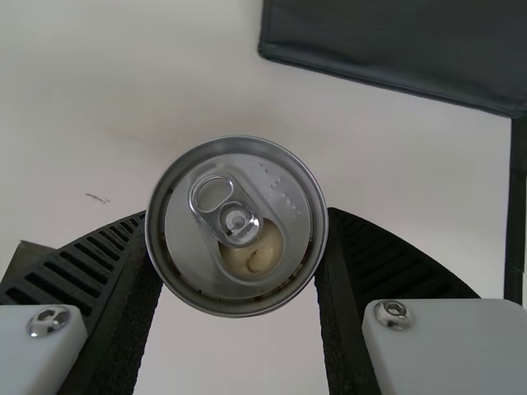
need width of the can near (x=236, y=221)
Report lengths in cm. My estimate is 5.4 cm.
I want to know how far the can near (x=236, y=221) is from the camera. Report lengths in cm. Roughly 9.5 cm from the viewpoint.
